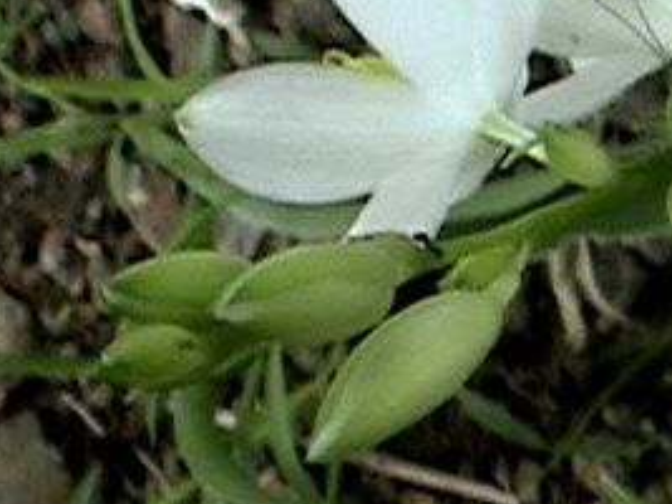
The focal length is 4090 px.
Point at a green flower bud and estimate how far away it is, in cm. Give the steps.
Pixel: (320, 291)
Edges: (220, 318), (421, 260)
Span in the image = √((421 - 220)² + (318 - 260)²) = 209 px
Actual span ≈ 1.4 cm
Depth = focal length · actual span / span in the image = 4090 · 1.4 / 209 = 27.4 cm
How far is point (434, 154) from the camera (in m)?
0.269
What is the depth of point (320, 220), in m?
0.370
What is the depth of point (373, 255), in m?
0.270
